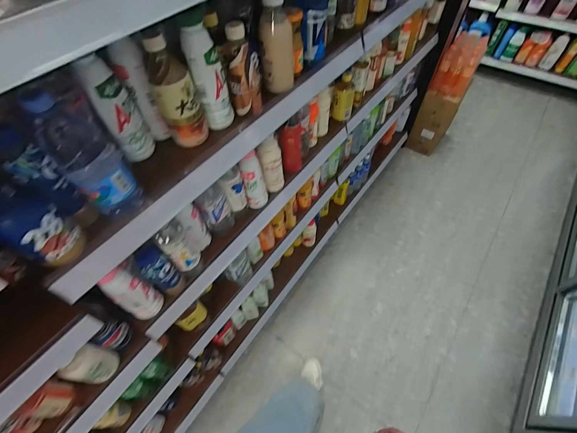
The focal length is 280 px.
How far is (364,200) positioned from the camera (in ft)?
6.102

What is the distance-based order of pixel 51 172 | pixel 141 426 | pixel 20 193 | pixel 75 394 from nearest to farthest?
pixel 20 193 < pixel 51 172 < pixel 75 394 < pixel 141 426

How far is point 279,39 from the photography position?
0.551 m

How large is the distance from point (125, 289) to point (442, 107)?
79.65 inches

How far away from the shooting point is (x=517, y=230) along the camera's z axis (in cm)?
177.1

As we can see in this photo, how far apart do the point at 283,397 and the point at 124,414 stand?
487 mm

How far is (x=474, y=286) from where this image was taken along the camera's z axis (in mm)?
1512

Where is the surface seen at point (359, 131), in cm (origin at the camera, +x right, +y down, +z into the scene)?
(33.8, -40.3, 131.5)

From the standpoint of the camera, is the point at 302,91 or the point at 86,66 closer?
the point at 86,66

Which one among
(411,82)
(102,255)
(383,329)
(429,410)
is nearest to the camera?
(102,255)

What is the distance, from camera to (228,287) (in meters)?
1.004

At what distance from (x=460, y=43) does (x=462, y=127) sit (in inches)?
29.81

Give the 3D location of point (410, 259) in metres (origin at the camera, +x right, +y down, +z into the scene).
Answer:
(0.711, 0.248, 1.622)

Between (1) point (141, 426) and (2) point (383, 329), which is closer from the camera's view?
(1) point (141, 426)

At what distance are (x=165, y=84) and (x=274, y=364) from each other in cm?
131.0

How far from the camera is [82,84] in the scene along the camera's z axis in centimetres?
39.0

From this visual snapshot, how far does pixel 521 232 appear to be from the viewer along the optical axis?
176.4 centimetres

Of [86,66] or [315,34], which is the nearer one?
[86,66]

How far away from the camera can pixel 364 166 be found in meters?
1.610

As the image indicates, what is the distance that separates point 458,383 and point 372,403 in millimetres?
405

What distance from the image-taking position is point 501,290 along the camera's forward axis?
151.3 centimetres

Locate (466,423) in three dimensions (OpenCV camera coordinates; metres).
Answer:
(0.751, 0.874, 1.172)

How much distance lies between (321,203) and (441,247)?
88.6cm
